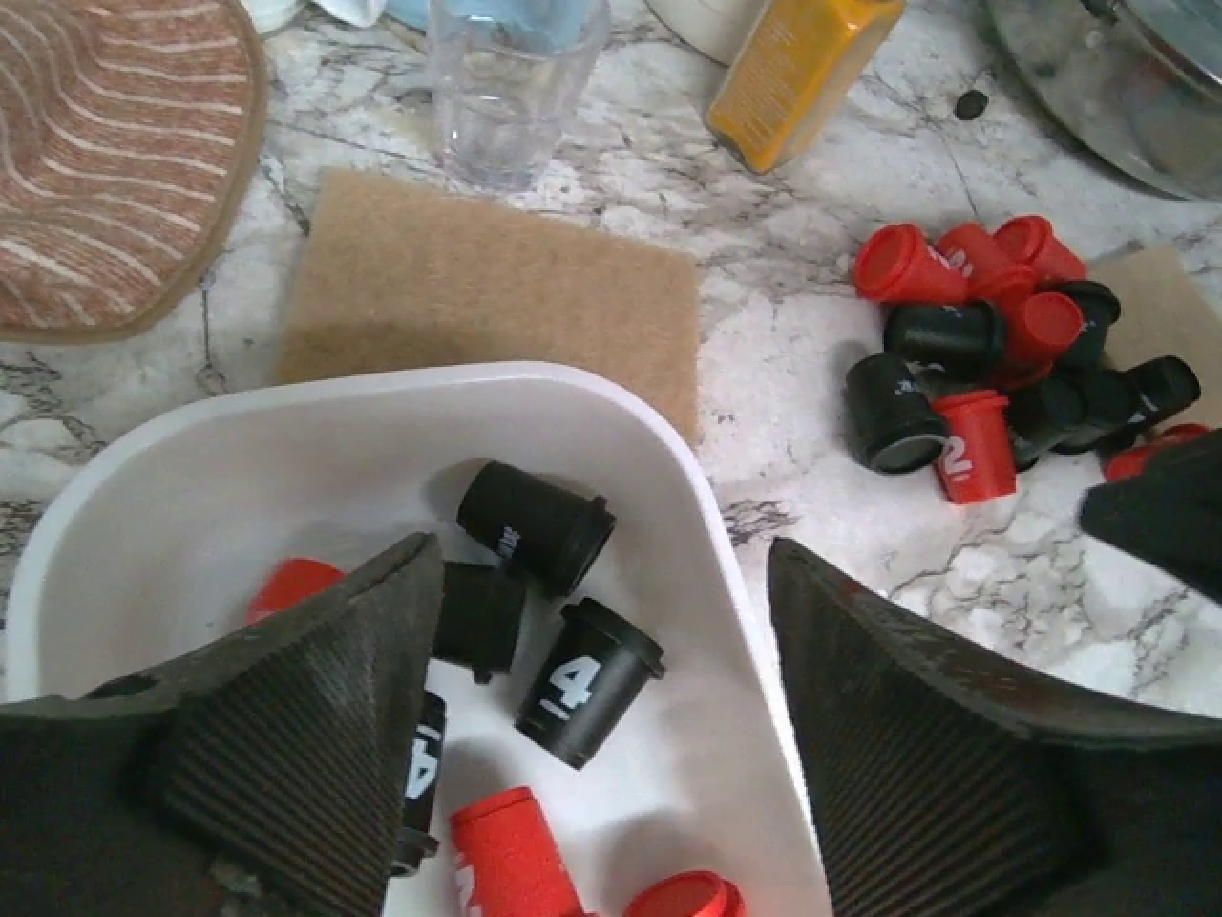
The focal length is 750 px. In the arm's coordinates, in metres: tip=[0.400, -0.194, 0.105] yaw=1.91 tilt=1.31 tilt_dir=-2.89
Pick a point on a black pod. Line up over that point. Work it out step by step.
Black pod: pixel (600, 663)
Spot straight below the gripper: (517, 619)
Gap right in the picture: about 0.024 m
Gap up in the picture: about -0.011 m
Picture right, in the arm's axes = (cos(yaw), sin(yaw)) = (cos(1.91), sin(1.91)) = (-0.333, 0.943)
Picture up, in the arm's axes = (-sin(yaw), cos(yaw)) = (-0.943, -0.333)
Move = gap right * picture right + gap up * picture up = 0.024 * (-0.333, 0.943) + (-0.011) * (-0.943, -0.333) = (0.002, 0.026) m
Goal = tip + move = (0.400, -0.194) + (0.002, 0.026) = (0.402, -0.168) m
Length of the move = sqrt(0.002^2 + 0.026^2) = 0.026 m
Lined up before the move (within 0.02 m)? 0.026 >= 0.02, so no
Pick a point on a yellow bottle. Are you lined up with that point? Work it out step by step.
Yellow bottle: pixel (808, 48)
Spot straight below the gripper: (517, 619)
Gap right in the picture: about 0.099 m
Gap up in the picture: about 0.227 m
Picture right, in the arm's axes = (cos(yaw), sin(yaw)) = (cos(1.91), sin(1.91)) = (-0.333, 0.943)
Picture up, in the arm's axes = (-sin(yaw), cos(yaw)) = (-0.943, -0.333)
Move = gap right * picture right + gap up * picture up = 0.099 * (-0.333, 0.943) + 0.227 * (-0.943, -0.333) = (-0.247, 0.018) m
Goal = tip + move = (0.400, -0.194) + (-0.247, 0.018) = (0.153, -0.176) m
Length of the move = sqrt((-0.247)^2 + 0.018^2) = 0.248 m
Lined up (within 0.02 m)? 0.248 >= 0.02, so no
